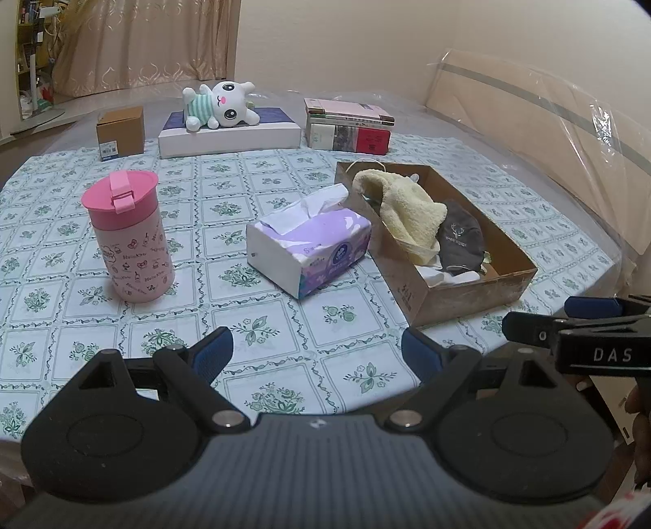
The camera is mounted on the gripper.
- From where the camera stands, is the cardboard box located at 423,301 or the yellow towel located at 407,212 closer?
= cardboard box
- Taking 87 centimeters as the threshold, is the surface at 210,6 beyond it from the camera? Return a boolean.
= True
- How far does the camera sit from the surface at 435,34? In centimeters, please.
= 143.5
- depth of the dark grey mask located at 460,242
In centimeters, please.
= 40.1
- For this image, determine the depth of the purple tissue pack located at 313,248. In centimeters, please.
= 33.7
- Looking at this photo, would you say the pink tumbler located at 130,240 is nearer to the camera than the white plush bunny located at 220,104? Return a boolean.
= True
